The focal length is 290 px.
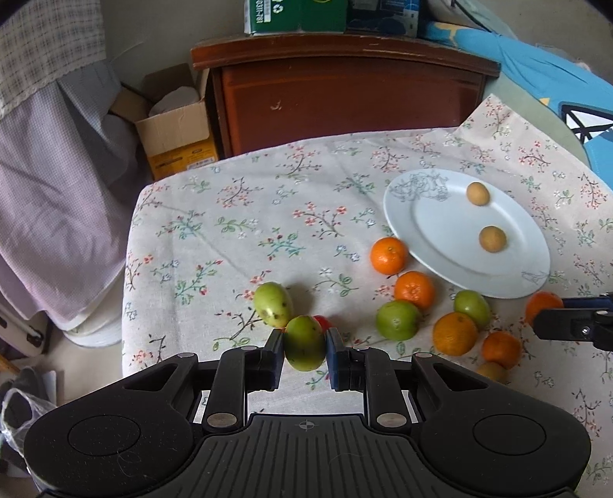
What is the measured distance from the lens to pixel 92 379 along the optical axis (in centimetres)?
45.9

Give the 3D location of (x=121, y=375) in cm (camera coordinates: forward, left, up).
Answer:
(47.4, 39.1, -25.9)

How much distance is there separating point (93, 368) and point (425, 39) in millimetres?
1060

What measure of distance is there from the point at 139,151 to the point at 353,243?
1.411ft

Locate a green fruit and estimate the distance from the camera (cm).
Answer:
[305, 342], 13.9 cm

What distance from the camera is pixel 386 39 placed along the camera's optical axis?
0.29 m

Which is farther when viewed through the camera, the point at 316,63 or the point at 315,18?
the point at 316,63

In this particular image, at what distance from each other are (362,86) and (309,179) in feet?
0.54

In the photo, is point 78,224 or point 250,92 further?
point 78,224

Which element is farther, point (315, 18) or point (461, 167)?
point (461, 167)

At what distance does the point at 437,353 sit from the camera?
190mm

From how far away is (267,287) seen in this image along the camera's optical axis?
0.21 m

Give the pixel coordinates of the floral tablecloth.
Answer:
(237, 215)

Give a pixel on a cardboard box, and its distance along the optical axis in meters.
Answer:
(175, 126), 0.423 meters

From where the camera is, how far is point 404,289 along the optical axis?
207 mm

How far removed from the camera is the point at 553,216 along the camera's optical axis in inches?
12.33

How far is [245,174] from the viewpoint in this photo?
0.35m

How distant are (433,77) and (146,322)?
1.613 ft

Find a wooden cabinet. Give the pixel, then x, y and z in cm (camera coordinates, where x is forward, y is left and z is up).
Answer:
(346, 103), at (36.9, -5.5, 20.6)

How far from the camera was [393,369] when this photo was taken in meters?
0.09

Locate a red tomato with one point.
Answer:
(321, 320)

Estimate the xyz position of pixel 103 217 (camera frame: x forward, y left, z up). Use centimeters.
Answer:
(39.0, 33.3, 5.6)
